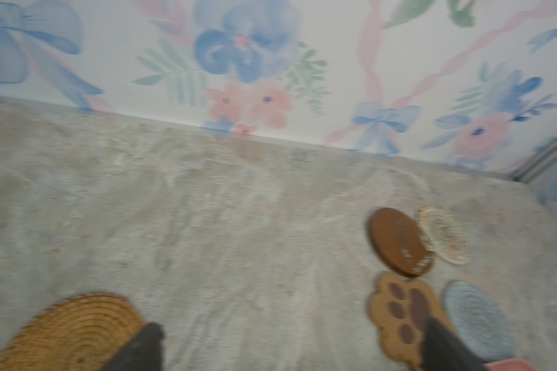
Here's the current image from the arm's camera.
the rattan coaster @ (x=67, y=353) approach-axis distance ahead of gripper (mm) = 87
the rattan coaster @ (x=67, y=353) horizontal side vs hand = left
